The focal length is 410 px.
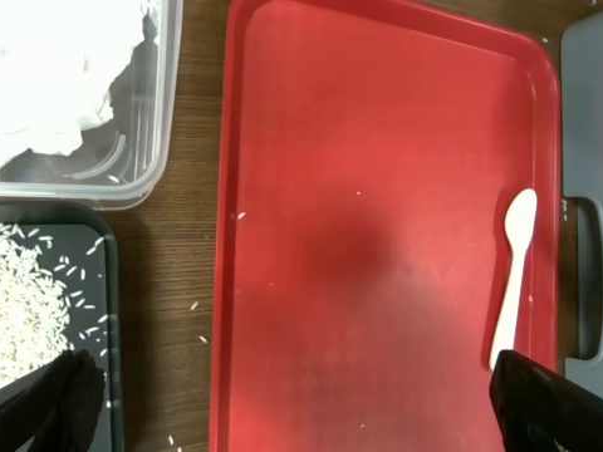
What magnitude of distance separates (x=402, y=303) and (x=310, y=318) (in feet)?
0.252

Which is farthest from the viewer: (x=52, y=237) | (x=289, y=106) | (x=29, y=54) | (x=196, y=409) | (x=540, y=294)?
(x=540, y=294)

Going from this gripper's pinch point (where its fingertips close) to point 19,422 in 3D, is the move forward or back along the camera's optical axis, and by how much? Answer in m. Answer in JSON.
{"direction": "back", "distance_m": 0.027}

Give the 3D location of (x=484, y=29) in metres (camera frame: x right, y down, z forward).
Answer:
(0.152, -0.164, 0.340)

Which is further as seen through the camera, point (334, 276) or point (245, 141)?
point (334, 276)

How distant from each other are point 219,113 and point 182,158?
0.039 metres

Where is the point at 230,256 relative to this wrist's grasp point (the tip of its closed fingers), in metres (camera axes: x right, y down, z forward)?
(-0.045, -0.014, 0.174)

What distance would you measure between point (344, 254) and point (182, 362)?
0.133 meters

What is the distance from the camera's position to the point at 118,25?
21.9cm

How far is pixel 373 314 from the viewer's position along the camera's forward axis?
307 mm

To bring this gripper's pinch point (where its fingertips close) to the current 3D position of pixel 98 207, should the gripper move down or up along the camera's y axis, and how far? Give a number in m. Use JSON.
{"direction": "up", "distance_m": 0.045}

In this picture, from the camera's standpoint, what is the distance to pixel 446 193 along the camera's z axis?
334 mm

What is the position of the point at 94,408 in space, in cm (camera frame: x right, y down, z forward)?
(-4.8, 4.2, 9.3)

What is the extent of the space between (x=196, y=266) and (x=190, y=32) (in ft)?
0.505

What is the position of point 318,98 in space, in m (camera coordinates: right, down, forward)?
(0.012, -0.092, 0.295)

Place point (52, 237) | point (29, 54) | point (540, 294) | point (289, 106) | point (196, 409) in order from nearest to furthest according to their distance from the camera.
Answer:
point (29, 54) < point (52, 237) < point (196, 409) < point (289, 106) < point (540, 294)

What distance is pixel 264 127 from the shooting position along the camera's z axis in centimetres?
28.0

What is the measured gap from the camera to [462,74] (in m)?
0.343

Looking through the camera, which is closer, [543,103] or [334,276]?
[334,276]

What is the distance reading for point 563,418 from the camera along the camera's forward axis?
2.75 inches

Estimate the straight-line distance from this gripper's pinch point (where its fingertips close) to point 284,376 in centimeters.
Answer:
19.9

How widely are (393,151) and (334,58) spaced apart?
0.082 m

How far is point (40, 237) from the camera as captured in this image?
23.0cm

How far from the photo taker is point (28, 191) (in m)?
0.214

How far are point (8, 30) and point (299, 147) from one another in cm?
17.5

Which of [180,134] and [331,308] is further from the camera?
[331,308]

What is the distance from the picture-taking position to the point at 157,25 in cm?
25.1
